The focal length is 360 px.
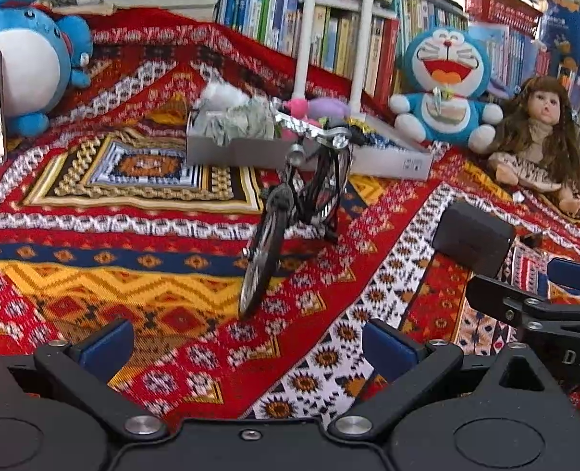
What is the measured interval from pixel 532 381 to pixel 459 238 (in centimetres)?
23.0

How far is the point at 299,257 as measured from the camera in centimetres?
25.8

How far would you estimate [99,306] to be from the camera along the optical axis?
18.1 centimetres

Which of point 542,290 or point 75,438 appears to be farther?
point 542,290

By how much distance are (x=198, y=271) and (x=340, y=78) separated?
0.55 metres

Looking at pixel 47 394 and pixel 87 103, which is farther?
pixel 87 103

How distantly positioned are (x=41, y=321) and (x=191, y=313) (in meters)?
0.09

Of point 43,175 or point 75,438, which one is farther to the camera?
point 43,175

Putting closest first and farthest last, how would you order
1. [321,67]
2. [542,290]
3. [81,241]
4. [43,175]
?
[81,241]
[542,290]
[43,175]
[321,67]

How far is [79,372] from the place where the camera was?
0.228 ft

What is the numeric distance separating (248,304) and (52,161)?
300mm

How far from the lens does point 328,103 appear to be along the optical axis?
486 mm

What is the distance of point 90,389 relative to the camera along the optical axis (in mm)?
64

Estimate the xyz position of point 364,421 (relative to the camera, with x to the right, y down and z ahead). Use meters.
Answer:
(0.015, 0.036, 0.062)

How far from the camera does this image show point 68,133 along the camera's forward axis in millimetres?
433

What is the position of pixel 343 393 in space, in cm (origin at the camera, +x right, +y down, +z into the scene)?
(2.8, 7.8, 16.5)

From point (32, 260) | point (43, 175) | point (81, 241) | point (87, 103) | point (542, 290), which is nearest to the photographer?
point (32, 260)

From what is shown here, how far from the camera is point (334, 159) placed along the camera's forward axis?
253 millimetres

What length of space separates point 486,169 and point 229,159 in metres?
0.45

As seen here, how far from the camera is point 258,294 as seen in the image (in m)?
0.17

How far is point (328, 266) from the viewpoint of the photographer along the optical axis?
256 millimetres

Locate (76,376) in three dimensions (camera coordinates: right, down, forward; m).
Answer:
(-0.048, 0.033, 0.068)

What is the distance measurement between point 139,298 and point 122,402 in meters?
0.14
